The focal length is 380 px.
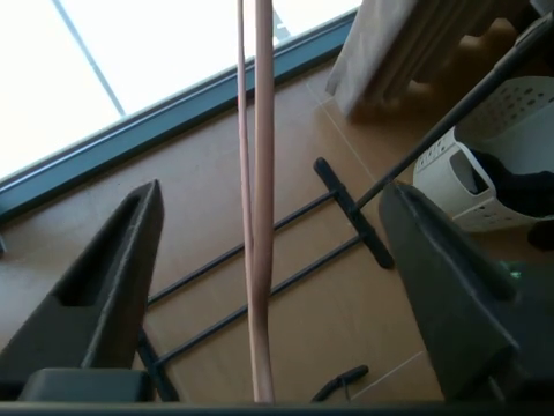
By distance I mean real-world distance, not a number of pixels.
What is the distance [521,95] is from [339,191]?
0.547 metres

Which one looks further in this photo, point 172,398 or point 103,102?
point 103,102

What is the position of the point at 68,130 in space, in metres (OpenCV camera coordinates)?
(-0.720, -0.270, 1.233)

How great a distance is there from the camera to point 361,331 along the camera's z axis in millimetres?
1099

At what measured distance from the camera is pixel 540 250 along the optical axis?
1.146m

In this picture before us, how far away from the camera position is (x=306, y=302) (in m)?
1.110

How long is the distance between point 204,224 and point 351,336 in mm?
547

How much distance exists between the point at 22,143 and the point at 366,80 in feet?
3.679

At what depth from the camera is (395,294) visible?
1.141 meters

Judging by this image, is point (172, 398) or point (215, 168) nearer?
point (172, 398)

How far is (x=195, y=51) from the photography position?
1263 millimetres

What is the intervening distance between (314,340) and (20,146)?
44.75 inches

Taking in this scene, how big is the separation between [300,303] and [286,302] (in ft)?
0.134

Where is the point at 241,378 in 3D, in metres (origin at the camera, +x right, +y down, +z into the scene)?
(-0.099, 0.474, 1.032)

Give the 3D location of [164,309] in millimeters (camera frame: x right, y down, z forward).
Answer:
(-330, 296, 1072)

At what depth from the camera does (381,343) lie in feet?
3.585

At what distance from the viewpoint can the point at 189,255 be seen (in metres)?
1.129

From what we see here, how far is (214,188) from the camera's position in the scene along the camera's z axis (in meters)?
1.202

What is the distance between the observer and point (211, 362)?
103.9 centimetres

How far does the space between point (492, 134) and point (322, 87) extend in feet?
1.846
